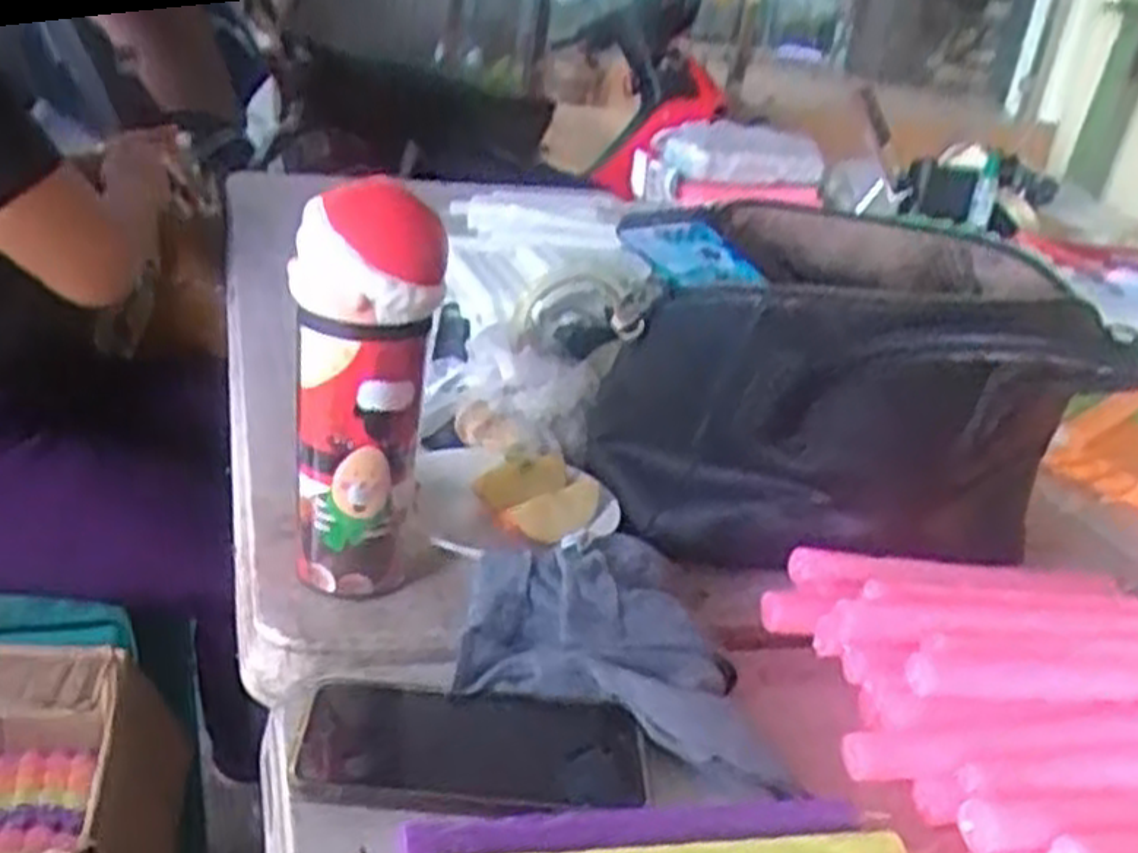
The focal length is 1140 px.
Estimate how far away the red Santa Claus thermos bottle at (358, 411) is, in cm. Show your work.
Edges: (376, 176), (342, 597)
Actual span: about 23.4 cm
Span in the image = sqrt((376 - 342)^2 + (597 - 176)^2) = 422 px
Distance from the camera = focal length * actual span / span in the image = 1140 * 23.4 / 422 = 63.2 cm
